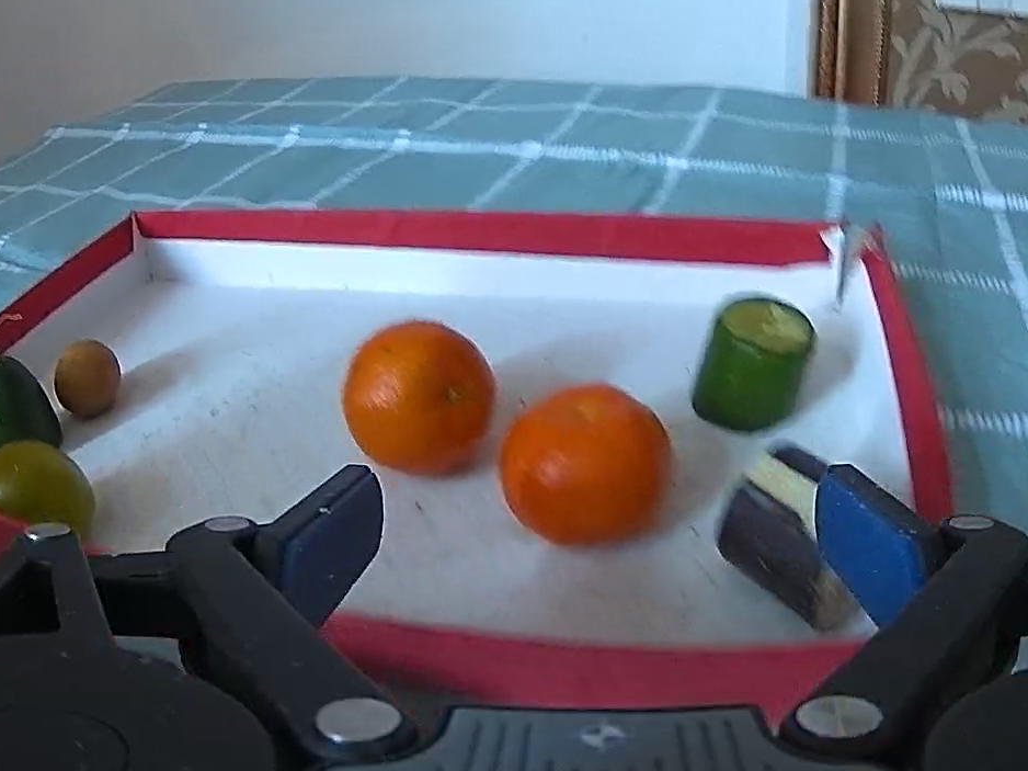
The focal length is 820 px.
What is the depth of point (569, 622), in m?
0.184
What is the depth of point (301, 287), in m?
0.331
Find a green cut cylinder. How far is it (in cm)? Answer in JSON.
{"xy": [753, 364], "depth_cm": 23.6}
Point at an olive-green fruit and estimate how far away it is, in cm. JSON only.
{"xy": [37, 485], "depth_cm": 18.0}
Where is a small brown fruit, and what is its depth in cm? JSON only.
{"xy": [87, 377], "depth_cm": 24.3}
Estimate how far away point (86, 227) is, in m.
0.412
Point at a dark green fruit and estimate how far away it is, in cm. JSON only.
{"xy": [13, 403], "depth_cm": 21.5}
